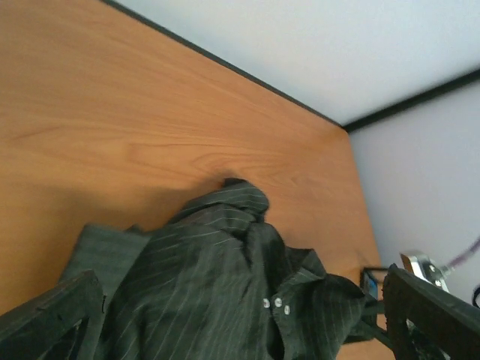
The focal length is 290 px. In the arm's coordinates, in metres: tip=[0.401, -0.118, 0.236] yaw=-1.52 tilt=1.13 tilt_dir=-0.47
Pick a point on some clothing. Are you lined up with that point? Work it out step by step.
Clothing: pixel (272, 290)
Where the gripper would land if it went straight down: (44, 311)
Offset right in the picture ≈ 0.232 m
Offset up in the picture ≈ 0.031 m
Picture right, in the arm's axes = (cos(yaw), sin(yaw)) = (cos(-1.52), sin(-1.52)) = (0.051, -0.999)
Picture up, in the arm's axes = (-sin(yaw), cos(yaw)) = (0.999, 0.051)
Move = offset right · picture right + offset up · picture up = 0.232 · (0.051, -0.999) + 0.031 · (0.999, 0.051) = (0.043, -0.230) m
Goal = tip + move = (0.401, -0.118) + (0.043, -0.230) = (0.444, -0.348) m
Length of the move = √(0.043² + (-0.230)²) = 0.234 m
Lined up (within 0.02 m)? 0.234 ≥ 0.02, so no
